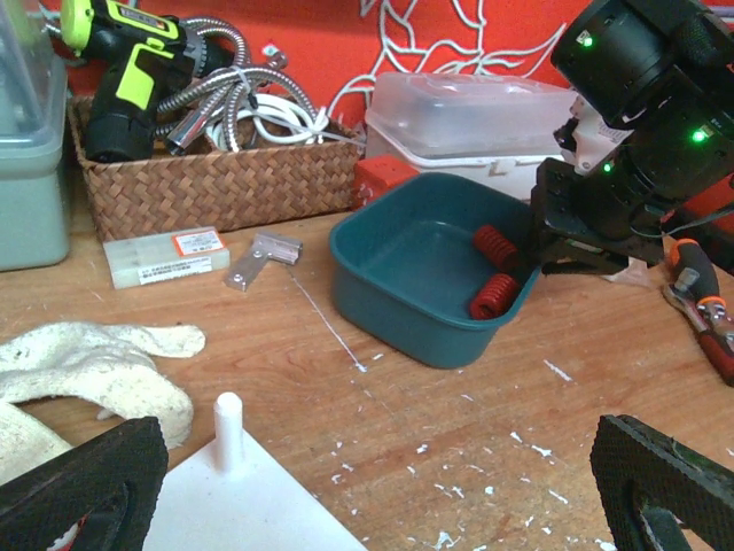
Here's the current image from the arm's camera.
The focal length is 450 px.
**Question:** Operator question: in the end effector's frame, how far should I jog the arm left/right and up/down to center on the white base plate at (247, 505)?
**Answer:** The gripper should go 7.1 centimetres to the left and 14.2 centimetres down.

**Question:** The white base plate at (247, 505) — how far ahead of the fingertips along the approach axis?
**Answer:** Still 9.2 centimetres.

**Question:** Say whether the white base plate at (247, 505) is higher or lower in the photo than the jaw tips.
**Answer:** The white base plate at (247, 505) is lower in the photo.

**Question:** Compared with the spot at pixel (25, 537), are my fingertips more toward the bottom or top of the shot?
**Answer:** The fingertips are closer to the top edge than the spot at pixel (25, 537).

